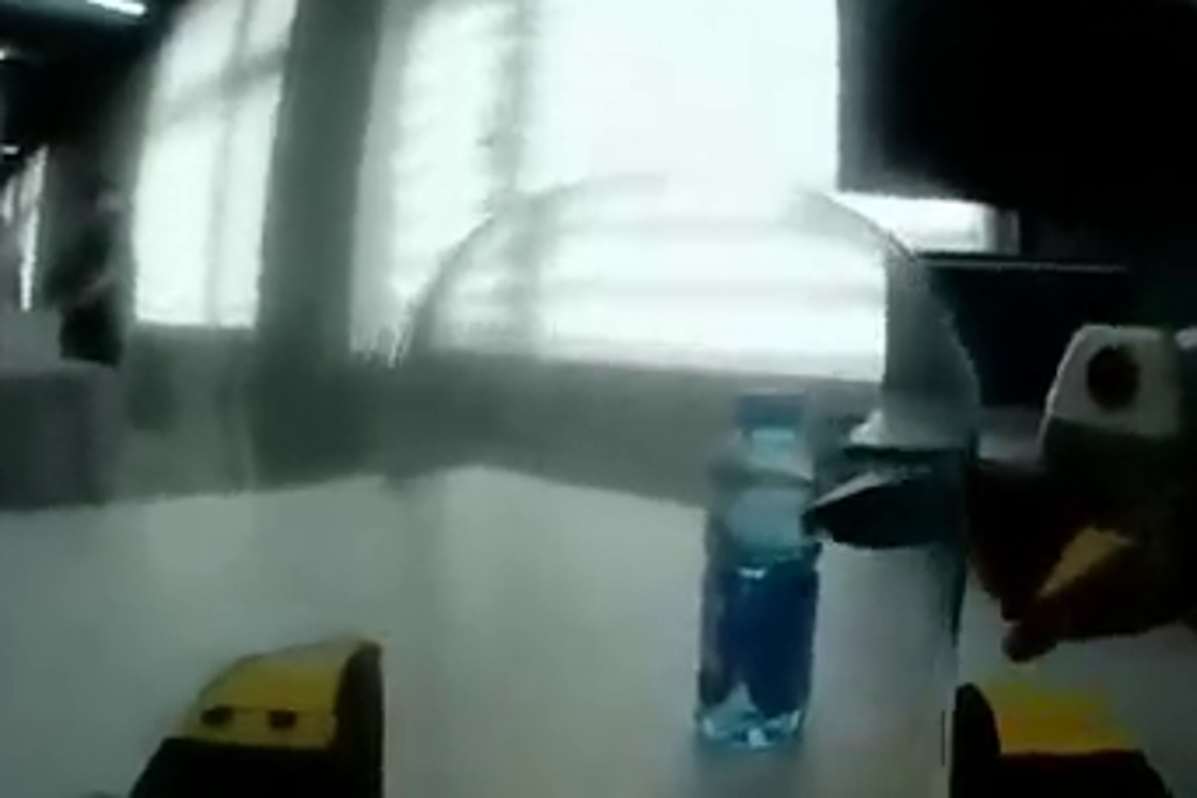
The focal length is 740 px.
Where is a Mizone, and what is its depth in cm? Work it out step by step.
Location: (757, 586)
Edges: (705, 568), (817, 572)
Span in the image = √((817 − 705)² + (572 − 568)²) = 112 px
Real span ≈ 6.3 cm
Depth = focal length × real span ÷ span in the image = 740 × 6.3 ÷ 112 = 41.6 cm
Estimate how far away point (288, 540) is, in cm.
76.3
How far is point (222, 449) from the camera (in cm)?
190.0
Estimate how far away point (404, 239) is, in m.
2.013
